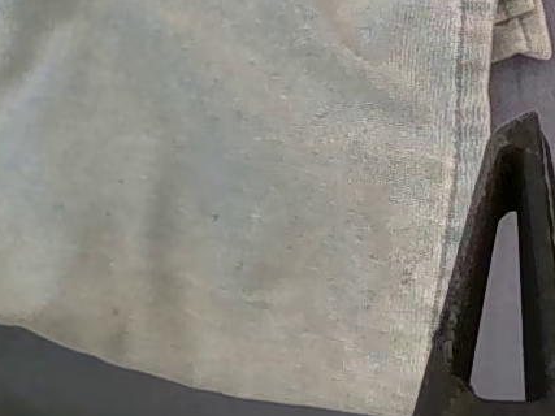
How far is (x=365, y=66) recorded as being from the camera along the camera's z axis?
35.0 centimetres

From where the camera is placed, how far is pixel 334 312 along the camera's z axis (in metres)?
0.331

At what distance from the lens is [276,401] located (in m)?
0.332

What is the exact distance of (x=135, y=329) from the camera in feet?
1.150

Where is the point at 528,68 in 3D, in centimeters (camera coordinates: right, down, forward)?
(10.9, -6.1, 35.1)

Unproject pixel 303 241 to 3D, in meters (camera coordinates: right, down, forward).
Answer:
(0.012, 0.013, 0.338)

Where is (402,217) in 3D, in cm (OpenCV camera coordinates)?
(5.0, 0.4, 32.9)

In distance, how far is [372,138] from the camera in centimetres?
34.0

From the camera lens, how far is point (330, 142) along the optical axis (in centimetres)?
34.3

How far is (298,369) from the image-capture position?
1.088 feet

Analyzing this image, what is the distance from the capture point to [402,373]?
1.056 ft

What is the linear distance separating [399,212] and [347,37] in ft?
0.268

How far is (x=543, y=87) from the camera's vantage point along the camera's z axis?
34.4 centimetres
